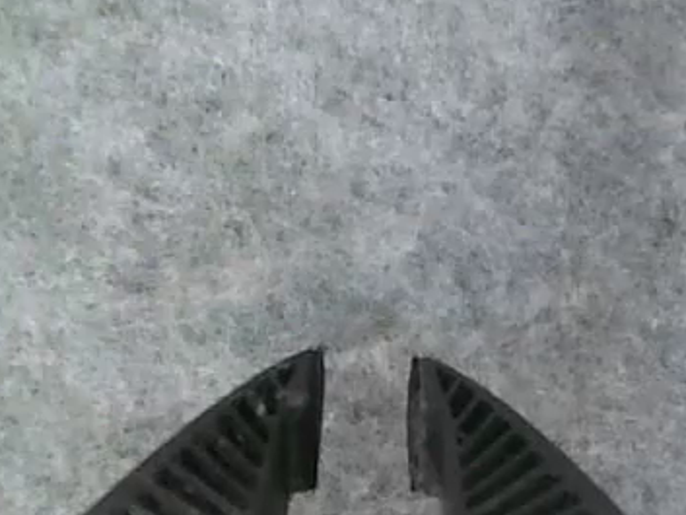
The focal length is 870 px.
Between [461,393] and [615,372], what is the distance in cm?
3.8

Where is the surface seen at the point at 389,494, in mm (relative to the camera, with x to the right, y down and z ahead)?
(8, 38, 140)

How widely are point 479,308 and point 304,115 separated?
4.3 centimetres

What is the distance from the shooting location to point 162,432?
0.138 metres

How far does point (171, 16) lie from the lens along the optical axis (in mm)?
146

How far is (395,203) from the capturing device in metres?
0.146

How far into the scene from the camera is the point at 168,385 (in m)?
0.139

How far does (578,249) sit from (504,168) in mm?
19

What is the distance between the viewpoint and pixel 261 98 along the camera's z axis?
0.146m

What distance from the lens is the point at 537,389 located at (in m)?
0.144

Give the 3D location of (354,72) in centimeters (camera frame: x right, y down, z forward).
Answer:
(0.2, -3.1, 14.8)

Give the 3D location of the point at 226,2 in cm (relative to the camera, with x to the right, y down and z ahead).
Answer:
(-1.9, -4.2, 14.7)

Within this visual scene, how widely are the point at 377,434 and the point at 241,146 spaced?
52 millimetres

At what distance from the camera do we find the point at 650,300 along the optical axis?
0.148m

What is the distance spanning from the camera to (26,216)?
5.52 inches

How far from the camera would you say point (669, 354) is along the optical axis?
0.147 m

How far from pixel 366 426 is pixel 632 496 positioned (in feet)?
0.154

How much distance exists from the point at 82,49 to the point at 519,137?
0.239 ft
